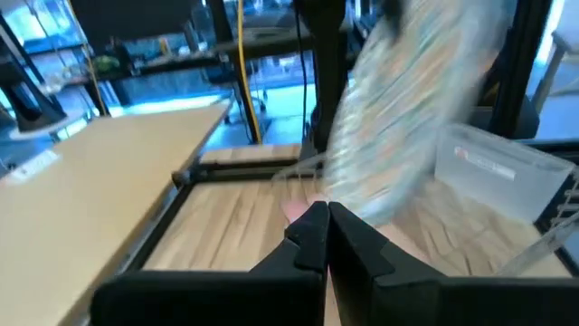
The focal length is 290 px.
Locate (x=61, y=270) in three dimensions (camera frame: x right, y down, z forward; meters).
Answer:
(-0.509, 0.230, 0.638)

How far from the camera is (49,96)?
2.17m

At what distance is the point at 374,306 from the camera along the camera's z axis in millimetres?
57

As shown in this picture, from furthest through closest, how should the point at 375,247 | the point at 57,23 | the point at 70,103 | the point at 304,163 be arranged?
1. the point at 57,23
2. the point at 70,103
3. the point at 304,163
4. the point at 375,247

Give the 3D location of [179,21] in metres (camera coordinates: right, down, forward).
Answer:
(-1.026, -1.316, 2.649)

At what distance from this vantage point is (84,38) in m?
2.74

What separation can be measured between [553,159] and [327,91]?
37.3 centimetres

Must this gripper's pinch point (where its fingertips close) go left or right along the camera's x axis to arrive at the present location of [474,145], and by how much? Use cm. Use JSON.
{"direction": "right", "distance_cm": 30.3}

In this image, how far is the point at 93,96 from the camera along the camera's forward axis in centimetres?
266.6

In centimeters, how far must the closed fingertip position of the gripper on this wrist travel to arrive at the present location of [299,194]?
62.9

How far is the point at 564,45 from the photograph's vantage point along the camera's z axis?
3.585 ft

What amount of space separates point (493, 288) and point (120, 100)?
418.2 cm

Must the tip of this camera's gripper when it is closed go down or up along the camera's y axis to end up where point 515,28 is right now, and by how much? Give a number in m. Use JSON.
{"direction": "up", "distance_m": 0.264}

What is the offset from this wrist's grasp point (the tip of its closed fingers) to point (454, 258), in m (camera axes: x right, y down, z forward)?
(0.275, 0.144, 0.401)

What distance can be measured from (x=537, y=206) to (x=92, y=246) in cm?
89.9

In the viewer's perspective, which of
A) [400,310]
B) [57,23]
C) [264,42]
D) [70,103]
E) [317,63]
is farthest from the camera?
[57,23]

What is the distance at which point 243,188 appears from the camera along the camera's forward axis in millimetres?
795

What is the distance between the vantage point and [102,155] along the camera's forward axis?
116.1 centimetres

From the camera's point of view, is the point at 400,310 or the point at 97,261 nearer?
the point at 400,310

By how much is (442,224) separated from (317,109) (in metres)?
0.35

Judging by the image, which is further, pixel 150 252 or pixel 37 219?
pixel 37 219

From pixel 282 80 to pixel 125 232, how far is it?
311.8 cm

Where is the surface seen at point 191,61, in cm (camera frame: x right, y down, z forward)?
(-80.0, -82.9, 231.3)

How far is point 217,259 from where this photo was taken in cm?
59.4

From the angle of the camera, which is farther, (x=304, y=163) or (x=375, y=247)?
(x=304, y=163)

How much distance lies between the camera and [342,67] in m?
0.55

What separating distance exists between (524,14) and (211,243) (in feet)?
2.40
